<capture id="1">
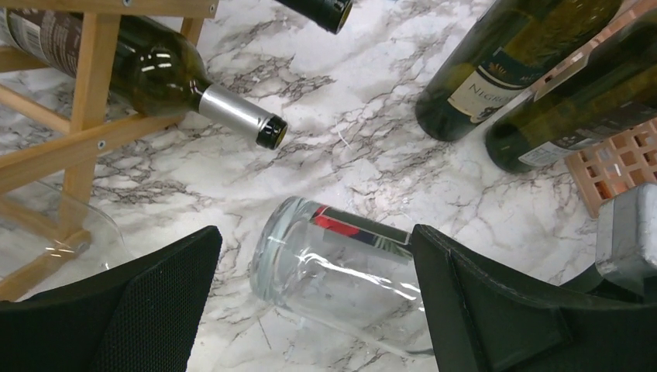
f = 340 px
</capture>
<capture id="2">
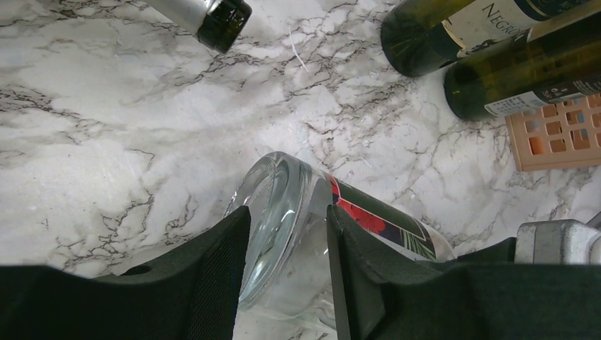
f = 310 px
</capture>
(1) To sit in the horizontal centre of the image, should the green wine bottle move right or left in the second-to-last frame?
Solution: left
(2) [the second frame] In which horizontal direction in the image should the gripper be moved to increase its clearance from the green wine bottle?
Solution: left
